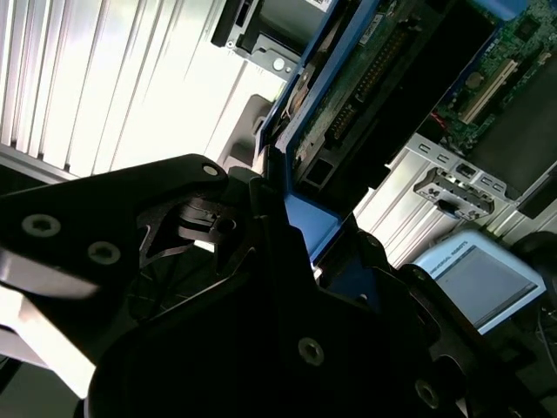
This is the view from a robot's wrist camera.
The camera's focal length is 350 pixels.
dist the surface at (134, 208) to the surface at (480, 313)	72.1 cm
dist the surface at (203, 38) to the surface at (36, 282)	43.2 cm
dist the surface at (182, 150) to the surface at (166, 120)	4.7 cm
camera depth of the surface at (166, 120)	48.4 cm
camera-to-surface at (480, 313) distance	63.7 cm
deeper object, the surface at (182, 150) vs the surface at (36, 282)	the surface at (182, 150)
